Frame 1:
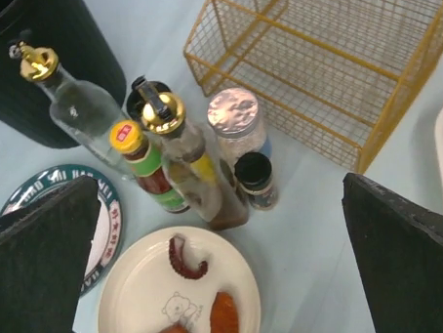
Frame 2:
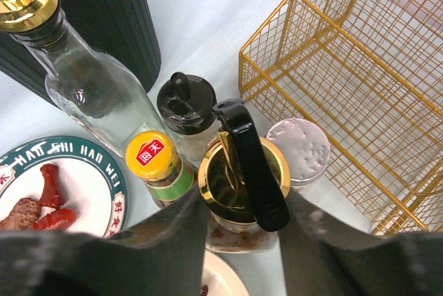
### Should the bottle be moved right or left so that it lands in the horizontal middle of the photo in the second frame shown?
Right.

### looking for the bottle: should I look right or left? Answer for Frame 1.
Left.

